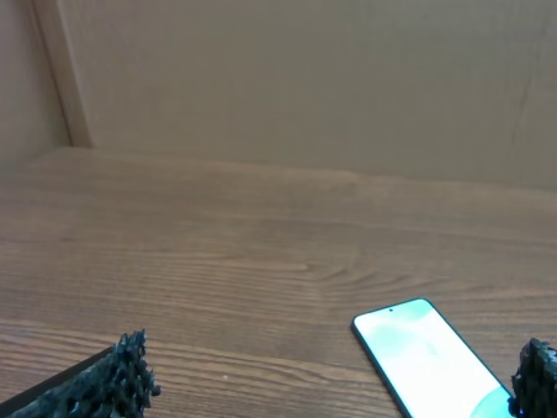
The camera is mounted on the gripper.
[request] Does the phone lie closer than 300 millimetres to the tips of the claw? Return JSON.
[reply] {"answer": true}
